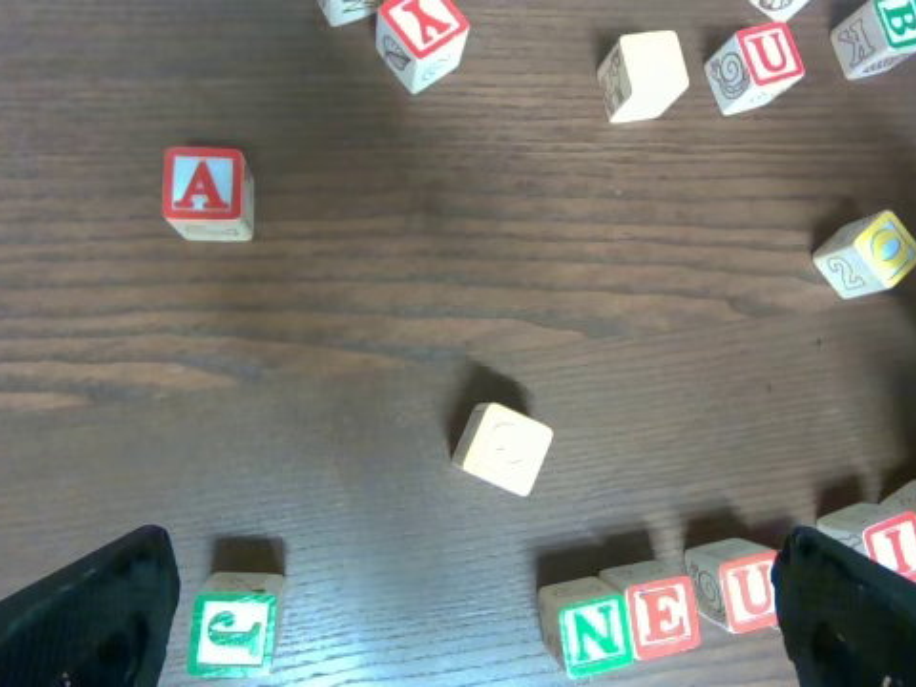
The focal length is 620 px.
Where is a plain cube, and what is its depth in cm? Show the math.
Position in the image: (642, 75)
Edge pixels: (633, 36), (653, 117)
Size in the image = √((653 − 633)² + (117 − 36)²) = 83 px
Actual size ≈ 4.0 cm
Distance from the camera = focal length × actual size ÷ size in the image = 620 × 4.0 ÷ 83 = 29.9 cm
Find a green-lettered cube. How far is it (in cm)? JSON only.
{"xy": [582, 607], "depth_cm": 25.1}
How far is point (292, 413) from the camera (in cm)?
27.1
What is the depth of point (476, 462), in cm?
25.5
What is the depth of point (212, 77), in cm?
28.2
